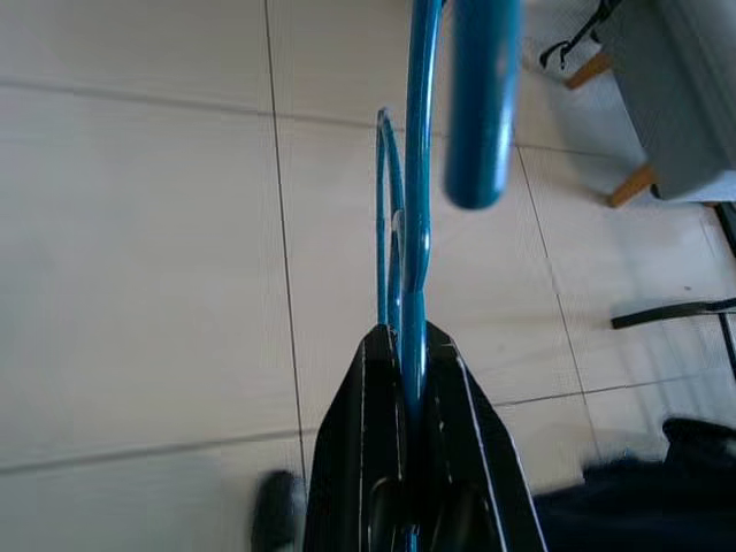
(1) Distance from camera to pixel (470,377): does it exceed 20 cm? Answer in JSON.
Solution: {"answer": false}
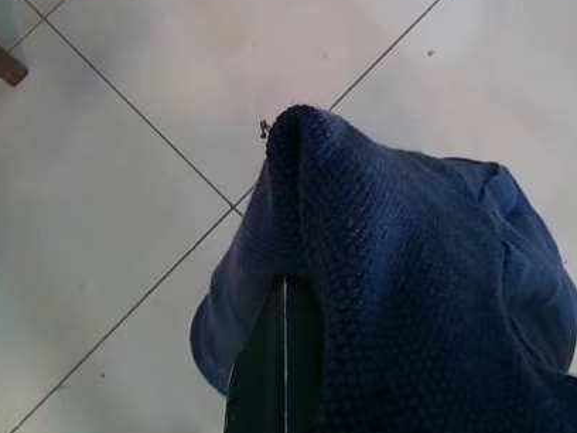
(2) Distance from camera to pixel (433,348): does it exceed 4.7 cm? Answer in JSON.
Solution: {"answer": true}
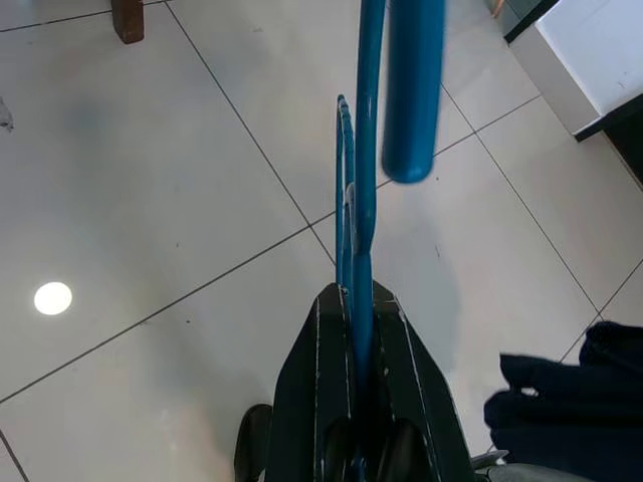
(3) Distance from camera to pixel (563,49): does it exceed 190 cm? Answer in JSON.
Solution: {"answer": false}
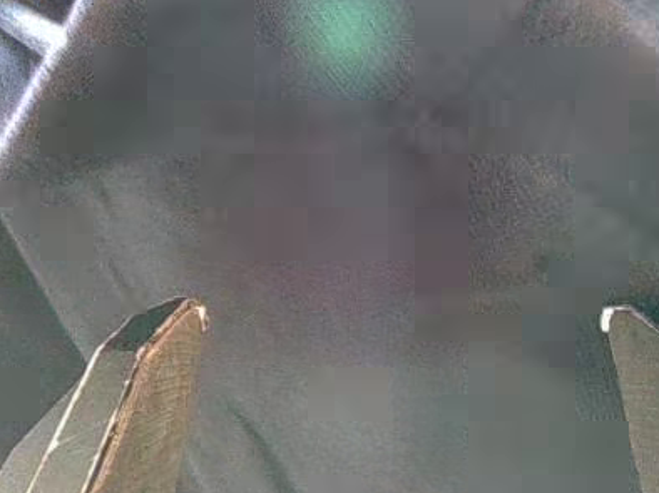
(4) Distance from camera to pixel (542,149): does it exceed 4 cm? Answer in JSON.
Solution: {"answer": true}
